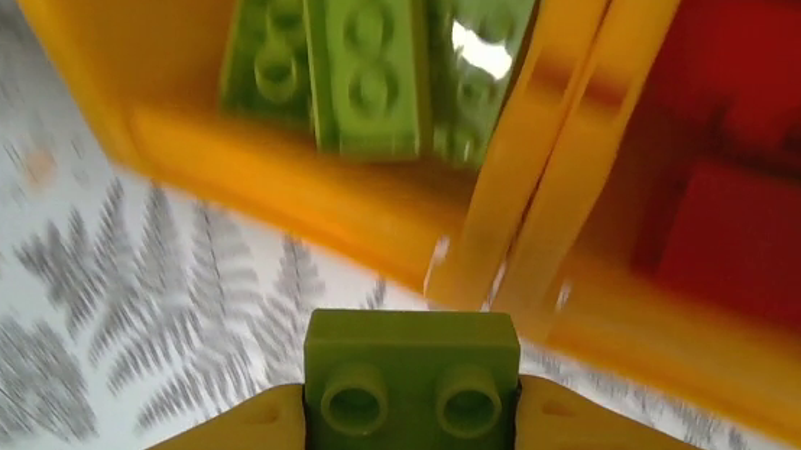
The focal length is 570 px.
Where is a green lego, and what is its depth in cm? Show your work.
Position in the image: (409, 391)
Endpoints: (308, 429), (512, 429)
Span in the image = 512 − 308 = 204 px
Real span ≈ 2.7 cm
Depth = focal length × real span / span in the image = 570 × 2.7 / 204 = 7.5 cm
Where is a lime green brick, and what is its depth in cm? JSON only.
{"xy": [265, 73], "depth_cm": 16.9}
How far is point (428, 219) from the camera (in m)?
0.138
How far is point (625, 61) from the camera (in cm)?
9.4
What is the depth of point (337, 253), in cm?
15.4
